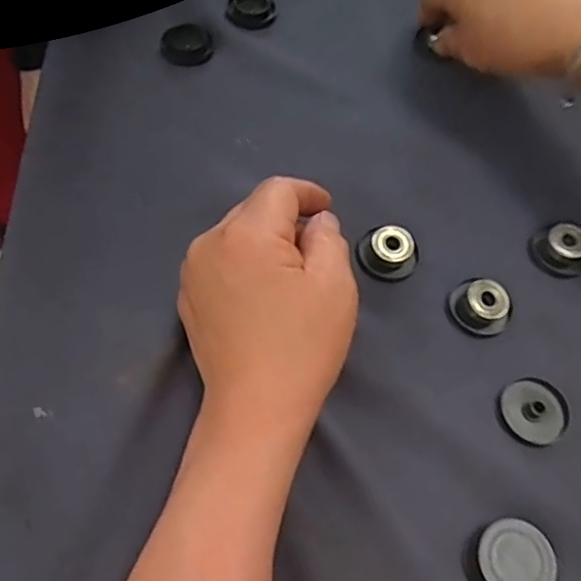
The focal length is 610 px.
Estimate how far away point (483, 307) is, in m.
0.31
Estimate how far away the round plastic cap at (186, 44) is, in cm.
39.0
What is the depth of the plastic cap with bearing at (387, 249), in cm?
32.3
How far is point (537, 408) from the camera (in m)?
0.29
